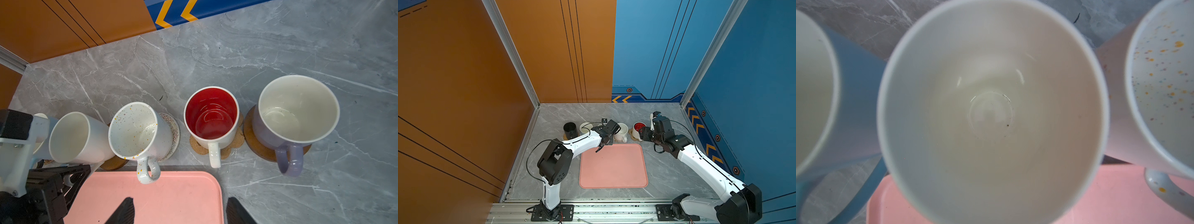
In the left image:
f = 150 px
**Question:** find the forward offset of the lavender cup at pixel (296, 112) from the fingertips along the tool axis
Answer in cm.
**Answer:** 16.3 centimetres from the fingertips.

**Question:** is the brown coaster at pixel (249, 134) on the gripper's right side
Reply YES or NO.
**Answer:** YES

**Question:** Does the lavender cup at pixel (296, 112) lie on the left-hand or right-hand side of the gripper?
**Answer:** Pretty sure it's right.

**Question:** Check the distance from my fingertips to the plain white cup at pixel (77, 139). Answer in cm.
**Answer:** Something like 29.2 centimetres.

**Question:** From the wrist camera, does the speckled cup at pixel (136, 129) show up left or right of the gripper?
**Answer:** Confirmed: left.

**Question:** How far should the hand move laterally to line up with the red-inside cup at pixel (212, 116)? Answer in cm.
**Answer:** Approximately 6.3 centimetres right.

